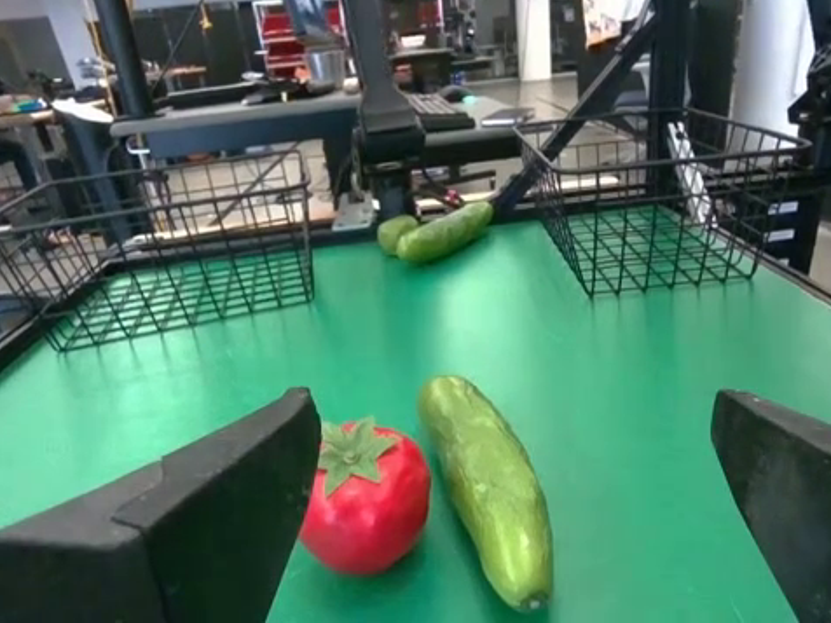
Would the hand remain short of the central tomato following a 0.24m forward move along its axis? Reply YES or NO.
NO
In which direction and by how much should the end effector translate sideways to align with the central tomato?
0.057m left
In camera terms, does the TCP go up or down to point at the central tomato?
down
